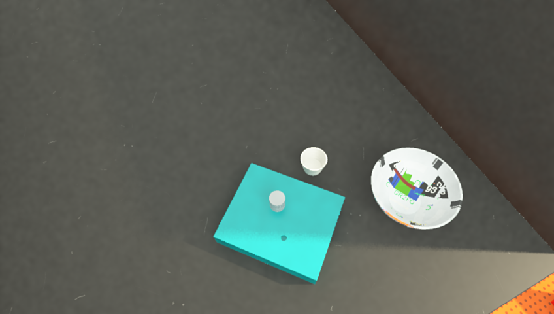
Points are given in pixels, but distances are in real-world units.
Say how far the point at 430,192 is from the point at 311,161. 257 millimetres
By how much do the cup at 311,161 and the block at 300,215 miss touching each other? 31 millimetres
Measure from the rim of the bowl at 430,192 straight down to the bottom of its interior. 69 millimetres
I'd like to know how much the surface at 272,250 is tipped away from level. 0°
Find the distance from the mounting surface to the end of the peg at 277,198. 33 millimetres
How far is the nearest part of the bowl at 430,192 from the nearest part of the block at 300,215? 55 millimetres
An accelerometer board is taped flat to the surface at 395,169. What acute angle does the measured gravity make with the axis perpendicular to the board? 50°
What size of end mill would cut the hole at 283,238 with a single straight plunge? 12 millimetres
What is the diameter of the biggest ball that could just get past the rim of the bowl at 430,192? 165 millimetres
